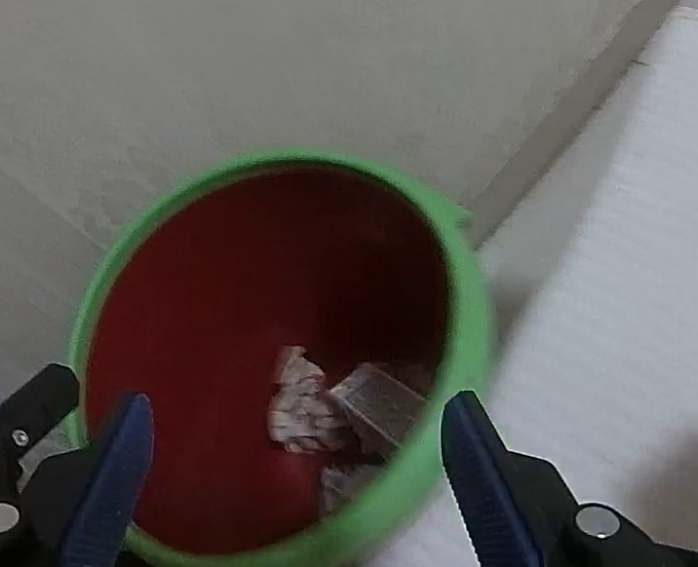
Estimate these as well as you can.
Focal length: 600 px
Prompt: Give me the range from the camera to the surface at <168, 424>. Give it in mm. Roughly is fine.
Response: 404 mm.

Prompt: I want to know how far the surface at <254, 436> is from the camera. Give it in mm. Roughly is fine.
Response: 489 mm.

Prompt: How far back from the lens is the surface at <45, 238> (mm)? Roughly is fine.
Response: 426 mm.

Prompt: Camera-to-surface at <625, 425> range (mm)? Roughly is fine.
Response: 231 mm.

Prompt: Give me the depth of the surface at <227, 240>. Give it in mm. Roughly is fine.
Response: 395 mm.

